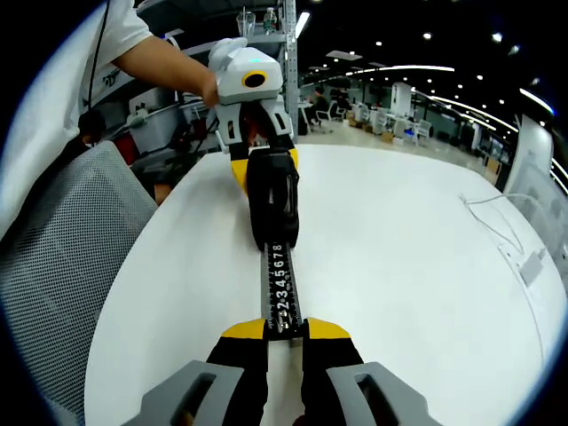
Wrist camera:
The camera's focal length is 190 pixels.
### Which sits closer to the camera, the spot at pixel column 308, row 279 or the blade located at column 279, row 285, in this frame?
The blade located at column 279, row 285 is closest.

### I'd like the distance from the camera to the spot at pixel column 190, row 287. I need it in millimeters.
The spot at pixel column 190, row 287 sits about 144 millimeters away.

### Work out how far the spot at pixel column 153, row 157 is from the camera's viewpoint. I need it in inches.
Around 38.3 inches.

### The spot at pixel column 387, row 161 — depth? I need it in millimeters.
It's 403 millimeters away.

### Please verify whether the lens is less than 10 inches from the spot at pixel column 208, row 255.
yes

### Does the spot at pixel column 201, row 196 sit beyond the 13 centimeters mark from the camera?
yes

